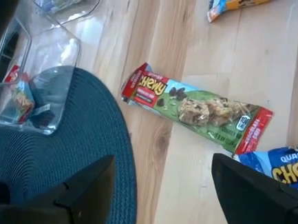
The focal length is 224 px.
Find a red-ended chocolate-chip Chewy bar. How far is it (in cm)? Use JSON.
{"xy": [199, 109], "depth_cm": 17.2}
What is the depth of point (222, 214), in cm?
16.0
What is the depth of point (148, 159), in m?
0.21
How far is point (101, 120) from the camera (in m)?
0.25
